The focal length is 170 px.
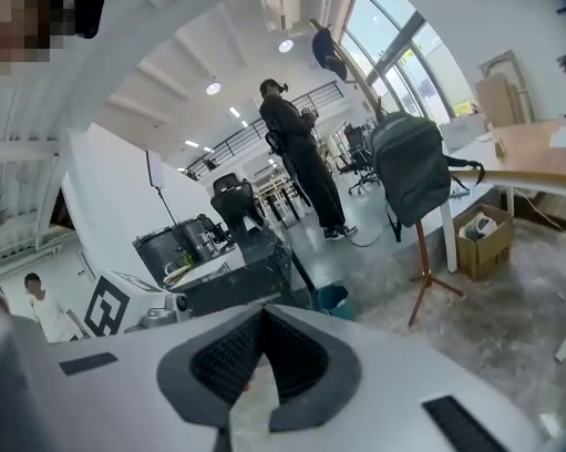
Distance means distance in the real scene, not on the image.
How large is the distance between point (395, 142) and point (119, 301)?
74.5cm

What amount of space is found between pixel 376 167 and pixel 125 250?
190.7 centimetres

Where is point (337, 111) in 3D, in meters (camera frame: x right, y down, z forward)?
(2.069, -4.181, 5.372)

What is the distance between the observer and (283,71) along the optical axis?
4.73m

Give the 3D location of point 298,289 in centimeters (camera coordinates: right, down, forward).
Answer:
(11.7, 45.8, 116.7)

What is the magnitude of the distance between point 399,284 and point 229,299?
121.5 cm

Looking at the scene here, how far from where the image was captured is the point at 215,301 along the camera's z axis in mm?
637

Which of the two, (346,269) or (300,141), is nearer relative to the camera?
(346,269)

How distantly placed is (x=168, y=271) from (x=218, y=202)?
0.94 meters

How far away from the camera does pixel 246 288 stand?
1.993ft

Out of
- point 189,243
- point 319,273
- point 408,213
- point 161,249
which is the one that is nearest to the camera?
point 408,213

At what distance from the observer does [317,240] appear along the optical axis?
6.549 feet

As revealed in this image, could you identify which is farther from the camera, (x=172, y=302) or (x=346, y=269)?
(x=346, y=269)

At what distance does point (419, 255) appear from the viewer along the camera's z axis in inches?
41.40

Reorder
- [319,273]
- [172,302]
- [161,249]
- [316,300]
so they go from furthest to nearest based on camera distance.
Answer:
[161,249]
[319,273]
[316,300]
[172,302]

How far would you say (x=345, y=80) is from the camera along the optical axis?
0.67 metres

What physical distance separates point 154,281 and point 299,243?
5.828 feet

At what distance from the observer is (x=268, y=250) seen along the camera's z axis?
618mm

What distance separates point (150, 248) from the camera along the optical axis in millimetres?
1544

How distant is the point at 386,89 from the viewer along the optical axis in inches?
147.87

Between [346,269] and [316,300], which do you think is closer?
[316,300]

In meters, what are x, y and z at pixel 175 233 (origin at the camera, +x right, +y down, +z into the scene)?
(-1.453, 0.100, 2.001)

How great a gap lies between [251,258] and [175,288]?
0.47 m
